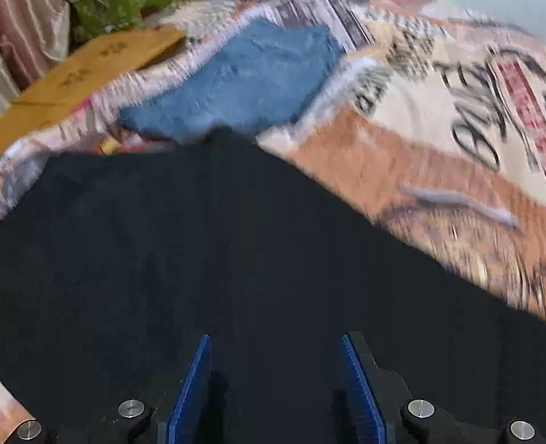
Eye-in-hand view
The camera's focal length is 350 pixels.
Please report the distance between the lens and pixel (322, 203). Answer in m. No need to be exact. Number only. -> 0.24
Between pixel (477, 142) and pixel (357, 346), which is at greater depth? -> pixel (477, 142)
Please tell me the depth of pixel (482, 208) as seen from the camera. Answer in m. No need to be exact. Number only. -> 0.27
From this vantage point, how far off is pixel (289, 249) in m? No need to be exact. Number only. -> 0.21
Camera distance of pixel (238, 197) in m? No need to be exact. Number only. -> 0.24
